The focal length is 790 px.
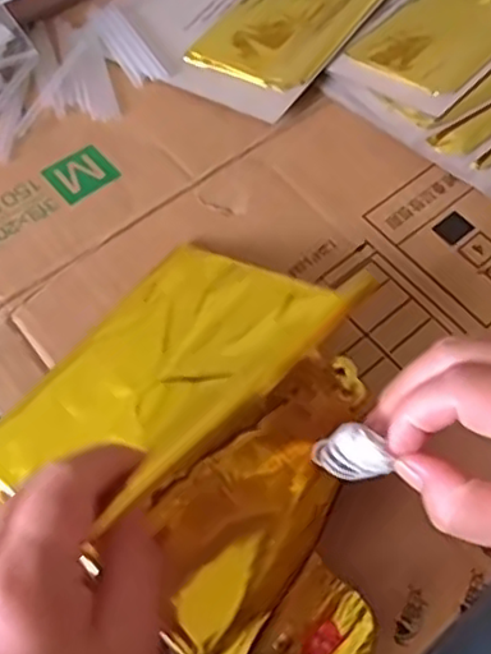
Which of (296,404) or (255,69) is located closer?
(296,404)

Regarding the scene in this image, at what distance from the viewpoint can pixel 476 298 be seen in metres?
0.39

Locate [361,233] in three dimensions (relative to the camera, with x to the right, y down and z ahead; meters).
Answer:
(0.062, -0.050, 0.415)

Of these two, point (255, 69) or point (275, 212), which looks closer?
point (275, 212)

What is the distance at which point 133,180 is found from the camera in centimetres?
44.1

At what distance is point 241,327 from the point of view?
1.173 feet

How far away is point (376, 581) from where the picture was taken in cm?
33.9

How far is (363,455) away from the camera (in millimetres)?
292

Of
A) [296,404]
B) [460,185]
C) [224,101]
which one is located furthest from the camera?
[224,101]

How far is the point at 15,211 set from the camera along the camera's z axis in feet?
1.43

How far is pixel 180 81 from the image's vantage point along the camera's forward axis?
1.556ft

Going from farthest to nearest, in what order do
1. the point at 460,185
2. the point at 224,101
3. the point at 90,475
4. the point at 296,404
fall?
1. the point at 224,101
2. the point at 460,185
3. the point at 296,404
4. the point at 90,475

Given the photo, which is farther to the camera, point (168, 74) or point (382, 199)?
point (168, 74)

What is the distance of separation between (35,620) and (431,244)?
0.860 ft

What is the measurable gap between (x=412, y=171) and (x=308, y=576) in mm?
221

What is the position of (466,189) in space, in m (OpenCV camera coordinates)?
(0.120, -0.074, 0.416)

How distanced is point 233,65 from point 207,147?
6.2 cm

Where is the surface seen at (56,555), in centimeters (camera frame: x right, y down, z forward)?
(-5.6, 6.8, 25.4)

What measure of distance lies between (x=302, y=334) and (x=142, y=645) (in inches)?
5.32

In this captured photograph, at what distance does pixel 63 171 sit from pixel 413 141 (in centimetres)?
19.7

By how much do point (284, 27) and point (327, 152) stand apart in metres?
0.10

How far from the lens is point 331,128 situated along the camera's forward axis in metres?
0.45

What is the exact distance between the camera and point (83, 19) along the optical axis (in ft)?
1.68
